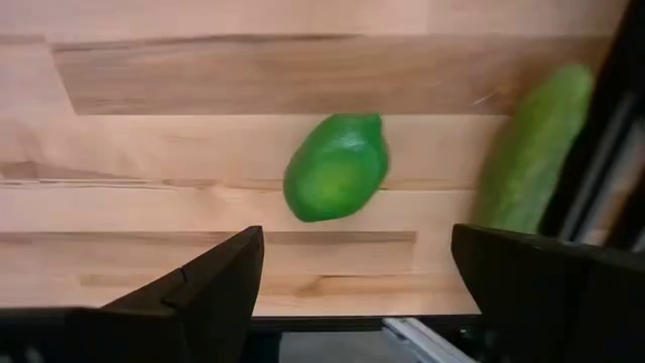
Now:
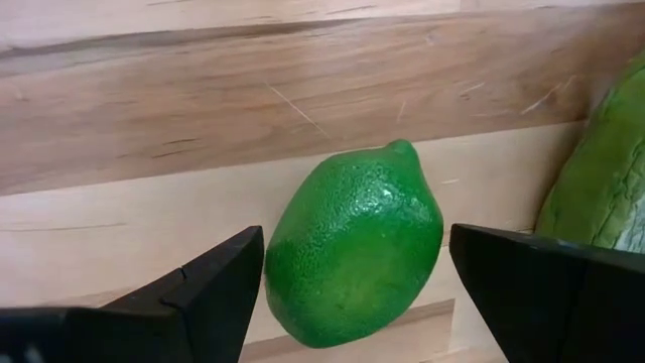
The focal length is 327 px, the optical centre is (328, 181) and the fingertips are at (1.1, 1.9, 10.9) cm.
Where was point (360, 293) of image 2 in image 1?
[330, 189]
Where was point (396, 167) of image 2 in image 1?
[364, 127]
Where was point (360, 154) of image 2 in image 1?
[347, 116]
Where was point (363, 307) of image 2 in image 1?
[332, 197]
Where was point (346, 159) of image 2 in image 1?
[339, 117]
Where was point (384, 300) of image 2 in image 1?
[344, 196]
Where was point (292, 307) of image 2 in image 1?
[293, 189]
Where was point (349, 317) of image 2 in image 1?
[323, 202]
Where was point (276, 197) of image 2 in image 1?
[301, 136]
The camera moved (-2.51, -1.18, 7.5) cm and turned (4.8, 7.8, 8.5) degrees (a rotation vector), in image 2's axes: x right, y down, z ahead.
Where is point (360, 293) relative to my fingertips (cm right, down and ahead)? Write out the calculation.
Same point in image 1: (330, 189)
Lens distortion: small
With the camera's turn undone = (330, 189) rotated by (-4.8, -7.8, -8.5) degrees = (289, 220)
Shift in y = 220 - 293 = -73 px
Pixels from centre = 220 - 181 = 39 px
Depth = (focal length · move down - pixels from centre · move ahead) / shift = (327 · (-1.18) - 39 · 7.5) / (-73) = (-385.86 - 292.5) / (-73) = -678.36 / (-73) = 9.3 cm
Right of the camera = (x - centre x) · depth / focal length = (360 - 328) · 9.3 / 327 = 0.9 cm
Down from the camera = (y - centre y) · depth / focal length = (293 - 181) · 9.3 / 327 = 3.2 cm
Offset = (right, down, depth) - fingertips = (0.9, 3.2, 9.3) - (1.1, 1.9, 10.9) = (-0.2, 1.3, -1.6) cm
Is that point where the fingertips would close? yes
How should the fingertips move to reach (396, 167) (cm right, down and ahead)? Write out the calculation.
Same point in image 1: (364, 127)
Lens distortion: small
With the camera's turn undone = (364, 127) rotated by (-4.8, -7.8, -8.5) degrees = (313, 154)
Shift in x = 313 - 396 = -83 px
Pixels from centre = 313 - 328 = -15 px
Depth = (focal length · move right - pixels from centre · move ahead) / shift = (327 · (-2.51) - (-15) · 7.5) / (-83) = (-820.77 - (-112.5)) / (-83) = -708.27 / (-83) = 8.5 cm
Right of the camera = (x - centre x) · depth / focal length = (396 - 328) · 8.5 / 327 = 1.8 cm
Down from the camera = (y - centre y) · depth / focal length = (167 - 181) · 8.5 / 327 = -0.4 cm
Offset = (right, down, depth) - fingertips = (1.8, -0.4, 8.5) - (1.1, 1.9, 10.9) = (0.7, -2.3, -2.4) cm
Is that point where the fingertips would close? no
